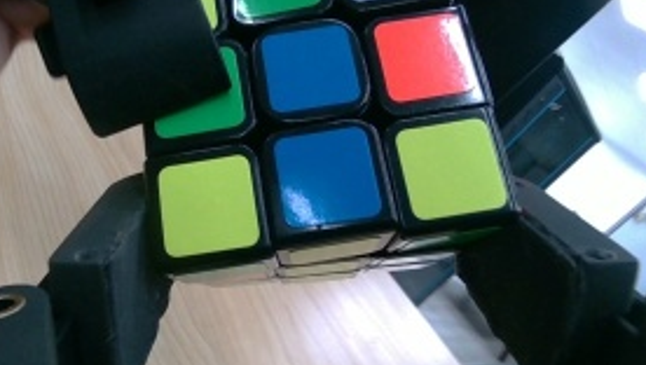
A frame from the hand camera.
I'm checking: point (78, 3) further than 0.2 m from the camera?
no

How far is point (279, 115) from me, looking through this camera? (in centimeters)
8.3 cm

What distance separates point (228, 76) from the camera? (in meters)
0.084 m

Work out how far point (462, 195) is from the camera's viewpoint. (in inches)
3.2 in

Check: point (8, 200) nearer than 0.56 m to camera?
yes

